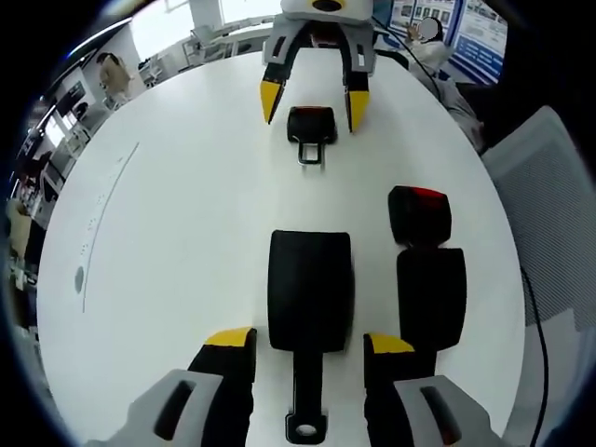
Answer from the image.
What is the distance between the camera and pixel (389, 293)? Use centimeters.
13.5 centimeters

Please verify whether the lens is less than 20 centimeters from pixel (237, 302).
yes

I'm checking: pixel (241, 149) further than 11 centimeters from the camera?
yes

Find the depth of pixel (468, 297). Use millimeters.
130 millimeters

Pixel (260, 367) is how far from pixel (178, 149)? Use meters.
0.260 meters

